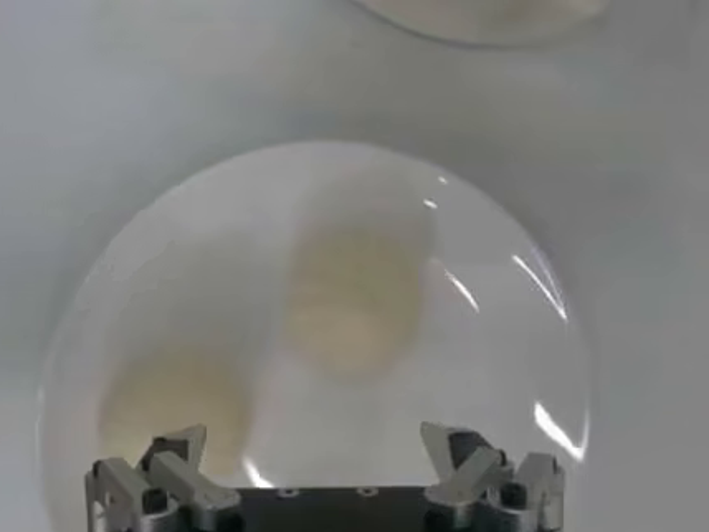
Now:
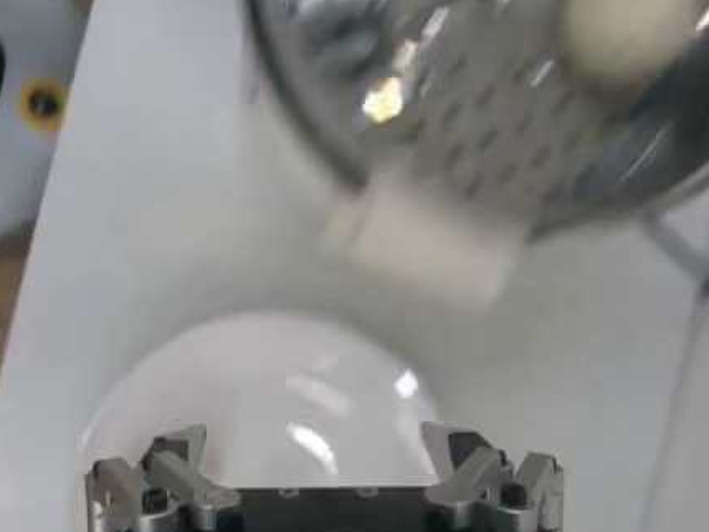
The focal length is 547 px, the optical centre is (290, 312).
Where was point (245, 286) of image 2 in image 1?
[262, 120]
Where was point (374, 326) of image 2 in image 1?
[447, 164]
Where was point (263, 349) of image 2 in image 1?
[299, 204]
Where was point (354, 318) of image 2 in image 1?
[419, 155]
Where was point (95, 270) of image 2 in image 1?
[39, 111]
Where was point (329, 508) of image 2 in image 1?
on the gripper
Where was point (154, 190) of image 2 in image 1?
out of view
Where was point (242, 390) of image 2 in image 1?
[274, 268]
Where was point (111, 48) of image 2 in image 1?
out of view
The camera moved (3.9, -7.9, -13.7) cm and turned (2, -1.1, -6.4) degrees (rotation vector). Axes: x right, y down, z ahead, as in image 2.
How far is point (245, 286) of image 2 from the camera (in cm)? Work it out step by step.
Match in image 1: (262, 120)
Lens distortion: small
Corrected for the turn = (262, 120) rotated by (-2, 1.1, 6.4) degrees = (293, 140)
Shift in y = 140 - 286 = -146 px
Pixels from centre = 140 - 312 = -172 px
Depth = (focal length * move down - pixels from centre * move ahead) / shift = (547 * (-7.9) - (-172) * (-13.7)) / (-146) = (-4321.3 - 2356.4) / (-146) = -6677.7 / (-146) = 45.7 cm
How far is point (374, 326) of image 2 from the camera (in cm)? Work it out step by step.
Match in image 1: (447, 164)
Lens distortion: small
Corrected for the turn = (447, 164) rotated by (-2, 1.1, 6.4) degrees = (472, 202)
Shift in y = 202 - 326 = -124 px
Pixels from centre = 202 - 312 = -110 px
Depth = (focal length * move down - pixels from centre * move ahead) / shift = (547 * (-7.9) - (-110) * (-13.7)) / (-124) = (-4321.3 - 1507) / (-124) = -5828.3 / (-124) = 47.0 cm
